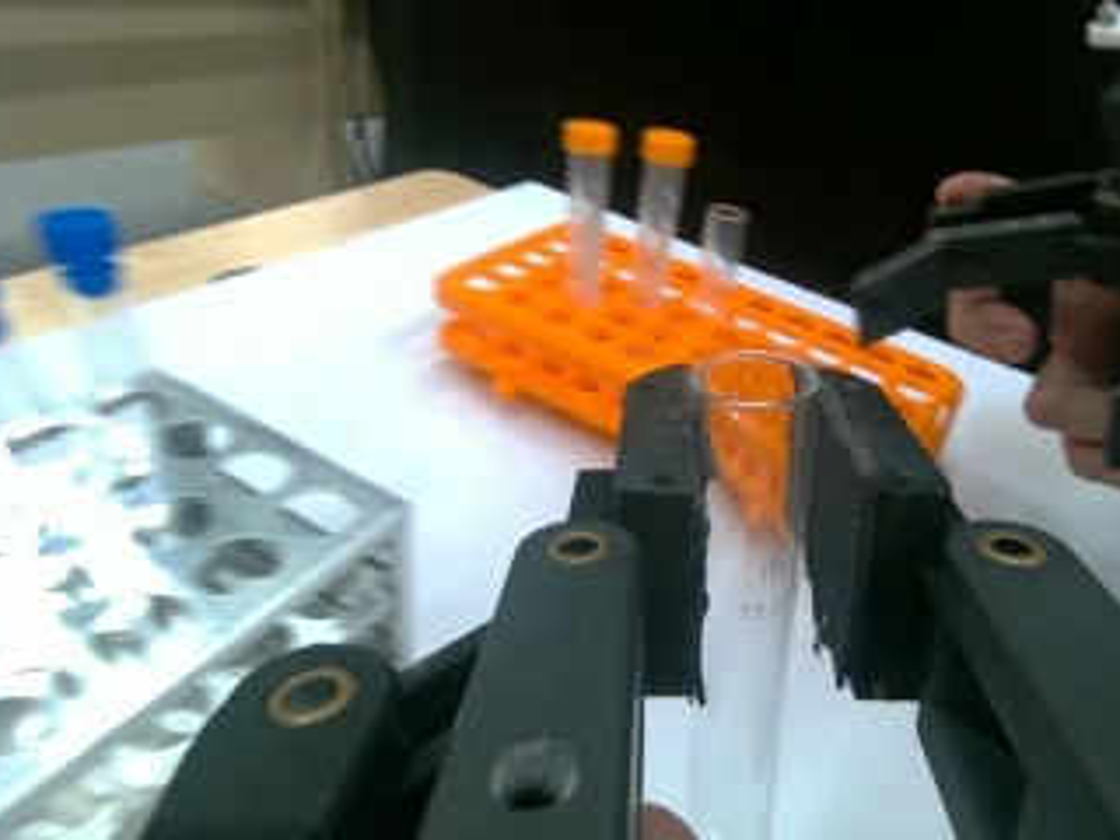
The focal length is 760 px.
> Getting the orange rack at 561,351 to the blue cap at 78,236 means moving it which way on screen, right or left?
left
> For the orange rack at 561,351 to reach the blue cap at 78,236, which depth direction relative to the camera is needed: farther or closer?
closer
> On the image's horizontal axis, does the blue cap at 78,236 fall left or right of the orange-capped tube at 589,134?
left
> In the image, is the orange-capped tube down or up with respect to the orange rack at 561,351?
up
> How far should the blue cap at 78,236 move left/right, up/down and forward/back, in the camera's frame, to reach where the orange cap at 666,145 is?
0.146 metres to the right, 0.076 metres up, 0.148 metres forward
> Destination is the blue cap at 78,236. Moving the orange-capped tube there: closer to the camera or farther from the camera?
closer
